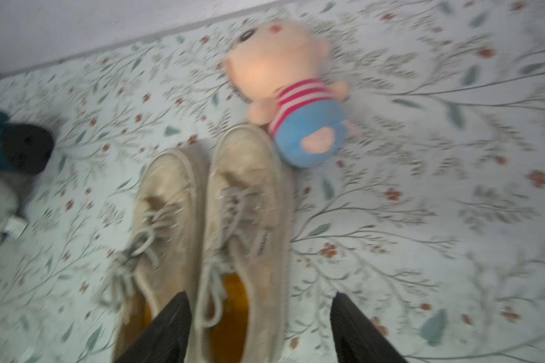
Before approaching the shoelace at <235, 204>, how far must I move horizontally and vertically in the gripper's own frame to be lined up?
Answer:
2.8 centimetres to the left and 2.4 centimetres down
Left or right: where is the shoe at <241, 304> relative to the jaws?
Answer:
Left
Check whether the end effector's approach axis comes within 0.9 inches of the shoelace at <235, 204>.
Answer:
No
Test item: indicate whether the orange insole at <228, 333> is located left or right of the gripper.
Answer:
Left
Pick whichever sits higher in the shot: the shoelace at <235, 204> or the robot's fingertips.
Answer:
The shoelace at <235, 204>
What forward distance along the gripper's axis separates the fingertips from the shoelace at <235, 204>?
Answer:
Around 12.1 centimetres
